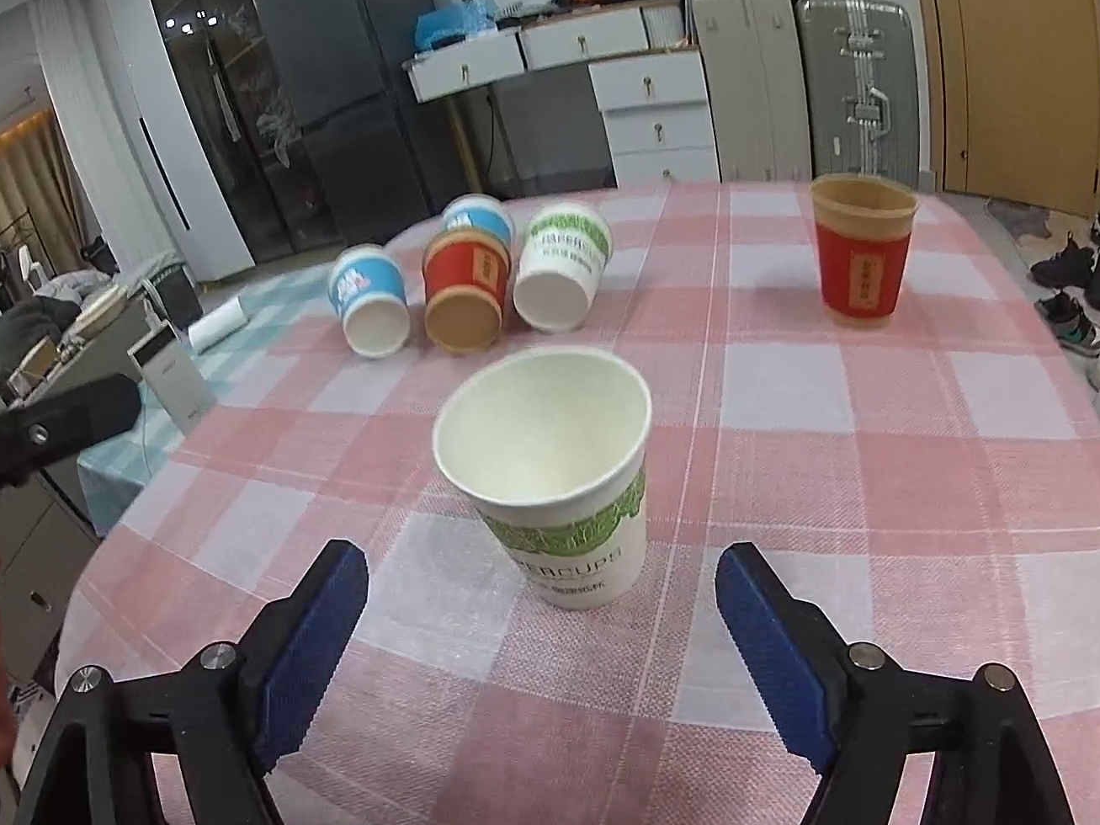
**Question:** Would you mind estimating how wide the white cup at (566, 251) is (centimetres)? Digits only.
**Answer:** 5.9

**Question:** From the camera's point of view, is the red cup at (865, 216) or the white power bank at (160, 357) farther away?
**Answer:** white power bank

